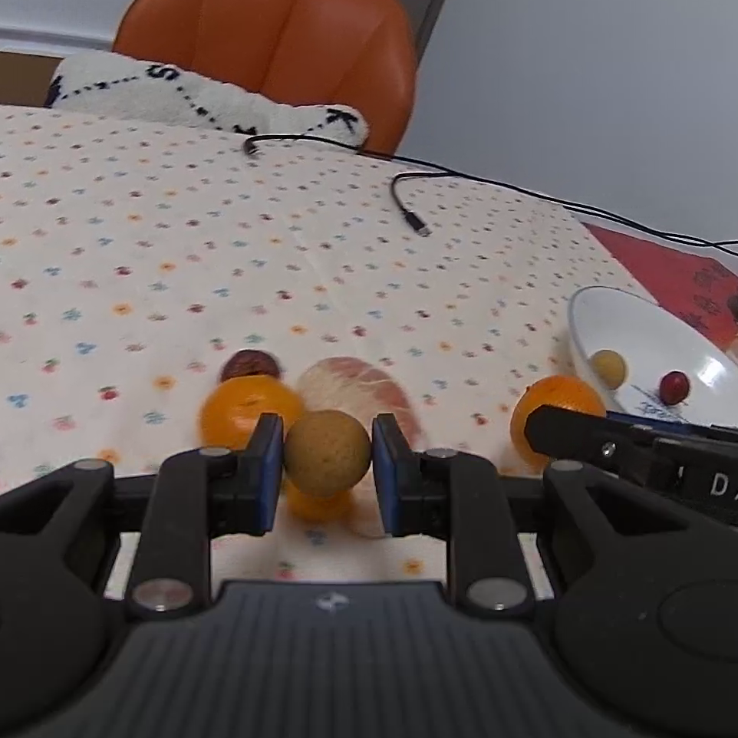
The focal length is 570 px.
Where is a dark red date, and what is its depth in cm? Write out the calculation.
Position in the image: (250, 364)
Edge pixels: (222, 366), (277, 363)
Apparent span = √((277 − 222)² + (366 − 363)²) = 55 px
Physical span ≈ 2.3 cm
Distance from the camera = focal length × physical span ÷ apparent span = 570 × 2.3 ÷ 55 = 23.8 cm
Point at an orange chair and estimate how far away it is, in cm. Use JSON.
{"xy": [283, 26], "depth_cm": 85.7}
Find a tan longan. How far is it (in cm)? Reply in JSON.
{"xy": [329, 448], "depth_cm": 14.1}
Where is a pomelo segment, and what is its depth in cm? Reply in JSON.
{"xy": [367, 390], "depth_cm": 24.3}
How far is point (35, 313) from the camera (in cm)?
23.4
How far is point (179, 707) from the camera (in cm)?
4.1
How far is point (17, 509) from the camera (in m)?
0.078
